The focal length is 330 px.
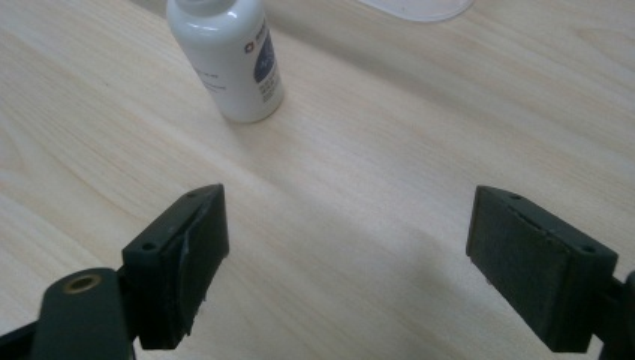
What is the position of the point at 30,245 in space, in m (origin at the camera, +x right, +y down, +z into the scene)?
(-0.114, 0.026, 0.129)

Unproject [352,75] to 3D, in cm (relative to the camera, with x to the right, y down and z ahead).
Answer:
(1.7, -4.9, 15.0)

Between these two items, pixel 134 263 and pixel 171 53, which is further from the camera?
pixel 171 53

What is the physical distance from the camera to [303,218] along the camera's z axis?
129mm

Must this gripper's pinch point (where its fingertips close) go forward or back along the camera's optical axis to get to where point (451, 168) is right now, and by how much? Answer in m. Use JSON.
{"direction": "forward", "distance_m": 0.022}

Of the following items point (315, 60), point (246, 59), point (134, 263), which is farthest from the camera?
point (315, 60)

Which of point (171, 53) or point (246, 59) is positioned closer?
point (246, 59)

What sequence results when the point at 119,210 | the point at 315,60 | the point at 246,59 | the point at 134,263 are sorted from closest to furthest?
the point at 134,263 < the point at 246,59 < the point at 119,210 < the point at 315,60

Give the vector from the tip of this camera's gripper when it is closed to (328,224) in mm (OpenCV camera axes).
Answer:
(-4, 9, 16)

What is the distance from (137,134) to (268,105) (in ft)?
0.20

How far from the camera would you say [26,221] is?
13.2 centimetres

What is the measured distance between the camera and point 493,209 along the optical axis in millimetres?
85

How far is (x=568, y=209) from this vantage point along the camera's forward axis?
0.13m

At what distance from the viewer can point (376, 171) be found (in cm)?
13.5

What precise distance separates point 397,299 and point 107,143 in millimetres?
138

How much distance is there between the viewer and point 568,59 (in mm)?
149

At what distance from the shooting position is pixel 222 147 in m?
0.14

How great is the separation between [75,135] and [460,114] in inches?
6.73

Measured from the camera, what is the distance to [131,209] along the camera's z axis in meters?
0.13

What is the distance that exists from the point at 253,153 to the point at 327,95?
0.139ft

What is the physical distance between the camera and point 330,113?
0.473 ft

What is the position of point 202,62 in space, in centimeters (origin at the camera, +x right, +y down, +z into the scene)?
(-3.7, -3.9, 10.6)

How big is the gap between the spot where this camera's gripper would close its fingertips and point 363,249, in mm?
24

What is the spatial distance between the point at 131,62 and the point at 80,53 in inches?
1.09

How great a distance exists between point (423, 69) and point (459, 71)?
0.02 meters

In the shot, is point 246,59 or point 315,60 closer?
point 246,59

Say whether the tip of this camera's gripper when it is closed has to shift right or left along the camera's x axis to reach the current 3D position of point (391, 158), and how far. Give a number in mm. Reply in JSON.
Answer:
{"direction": "right", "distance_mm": 23}
